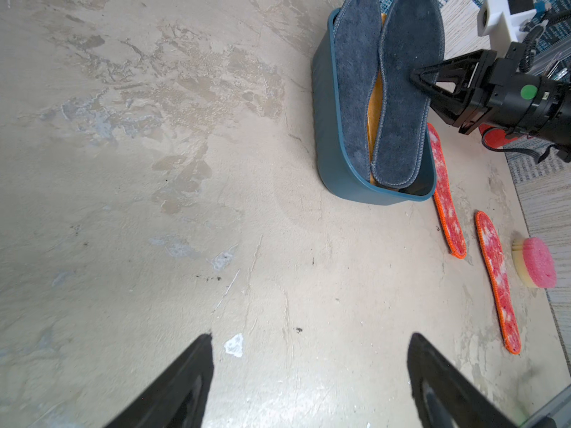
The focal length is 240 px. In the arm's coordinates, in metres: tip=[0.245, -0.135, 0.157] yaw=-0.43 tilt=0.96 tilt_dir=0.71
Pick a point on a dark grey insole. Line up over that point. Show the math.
Dark grey insole: pixel (412, 37)
Where the gripper would land: (229, 323)
Offset right in the picture ≈ 0.175 m
Offset up in the picture ≈ 0.328 m
Picture right, in the arm's axes = (cos(yaw), sin(yaw)) = (cos(-0.43), sin(-0.43)) = (0.909, -0.417)
Picture up, in the arm's axes = (-sin(yaw), cos(yaw)) = (0.417, 0.909)
Move = offset right × picture right + offset up × picture up = 0.175 × (0.909, -0.417) + 0.328 × (0.417, 0.909) = (0.296, 0.225) m
Goal = tip + move = (0.245, -0.135) + (0.296, 0.225) = (0.541, 0.090) m
Length of the move = √(0.296² + 0.225²) = 0.372 m
Lined up already (within 0.02 m)? 0.372 ≥ 0.02, so no
